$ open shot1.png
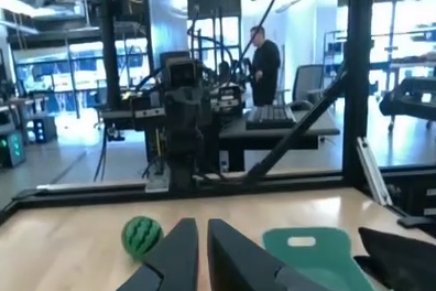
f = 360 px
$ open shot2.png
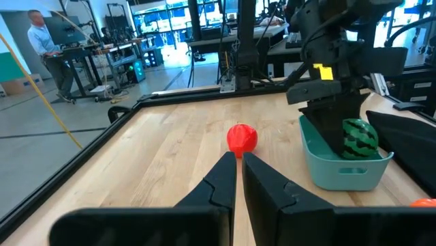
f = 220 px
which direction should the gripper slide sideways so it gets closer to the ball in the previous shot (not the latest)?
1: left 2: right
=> 1
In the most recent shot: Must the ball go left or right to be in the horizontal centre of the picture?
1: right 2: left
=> 2
